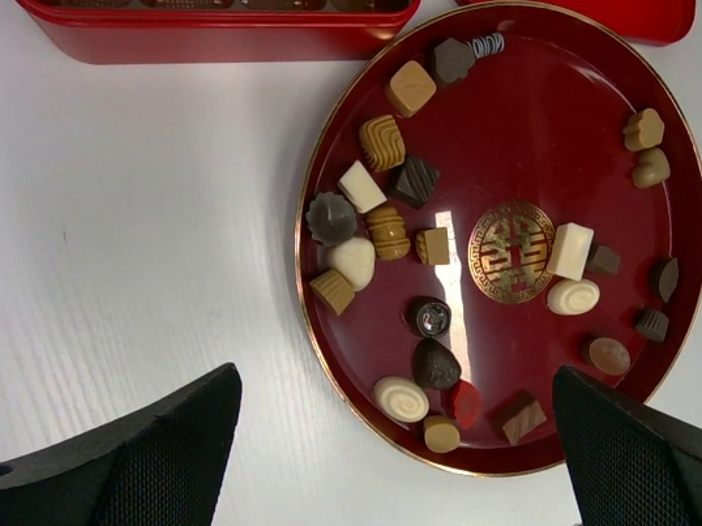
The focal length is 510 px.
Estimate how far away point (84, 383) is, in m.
0.28
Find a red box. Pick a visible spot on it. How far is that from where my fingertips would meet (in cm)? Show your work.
Where the fingertips would meet: pixel (395, 379), depth ≈ 14.9 cm
Red box: pixel (97, 35), depth ≈ 22.6 cm
Forward = object depth − fingertip depth = 22.6 − 14.9 = 7.7 cm
Right of the fingertips ≈ -13.5 cm
Down from the fingertips ≈ -14.3 cm
Straight-line distance = √(forward² + right² + down²) = √(7.7² + (-13.5)² + (-14.3)²) = 21.1 cm
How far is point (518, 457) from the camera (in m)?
0.36
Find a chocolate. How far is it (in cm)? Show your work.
Position in the image: (415, 179)
Opposite edges: (404, 201), (424, 162)
Size in the image = √((424 − 404)² + (201 − 162)²) = 44 px
Actual size ≈ 2.6 cm
Depth = focal length × actual size ÷ size in the image = 510 × 2.6 ÷ 44 = 30.1 cm
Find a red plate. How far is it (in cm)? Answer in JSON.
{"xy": [526, 133], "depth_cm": 34.3}
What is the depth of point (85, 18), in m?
0.21
